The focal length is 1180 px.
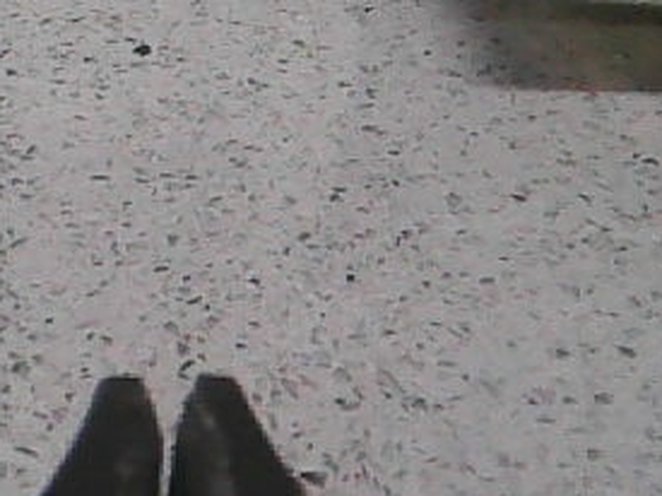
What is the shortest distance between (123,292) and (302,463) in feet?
0.140

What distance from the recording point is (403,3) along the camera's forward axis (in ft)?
0.935

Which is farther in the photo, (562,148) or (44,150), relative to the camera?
(562,148)

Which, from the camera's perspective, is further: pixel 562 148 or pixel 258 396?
pixel 562 148

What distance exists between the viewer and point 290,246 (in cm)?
21.1

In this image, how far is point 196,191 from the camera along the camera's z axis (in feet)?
0.717

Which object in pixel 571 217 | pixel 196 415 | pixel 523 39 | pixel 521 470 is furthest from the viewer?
pixel 523 39

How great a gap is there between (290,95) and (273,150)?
0.83 inches

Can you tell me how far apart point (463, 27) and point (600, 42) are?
0.031 m

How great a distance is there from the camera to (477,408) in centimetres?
18.9

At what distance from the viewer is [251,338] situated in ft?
0.631

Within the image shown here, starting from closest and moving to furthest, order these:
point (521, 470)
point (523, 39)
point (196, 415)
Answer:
point (196, 415), point (521, 470), point (523, 39)

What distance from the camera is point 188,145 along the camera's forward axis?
22.9 centimetres

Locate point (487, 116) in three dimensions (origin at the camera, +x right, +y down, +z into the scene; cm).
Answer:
(3.2, -2.7, 25.2)

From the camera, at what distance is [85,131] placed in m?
0.228

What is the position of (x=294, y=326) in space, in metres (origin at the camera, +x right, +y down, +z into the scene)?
(-0.006, 0.013, 0.196)

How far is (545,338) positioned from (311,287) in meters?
0.038

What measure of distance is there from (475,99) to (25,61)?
0.096 m

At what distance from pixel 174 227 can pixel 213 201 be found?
0.036ft

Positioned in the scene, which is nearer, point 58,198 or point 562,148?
point 58,198

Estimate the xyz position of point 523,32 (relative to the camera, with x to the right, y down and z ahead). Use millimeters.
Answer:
(45, -50, 282)

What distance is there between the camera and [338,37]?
26.9 cm

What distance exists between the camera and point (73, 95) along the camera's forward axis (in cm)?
23.7
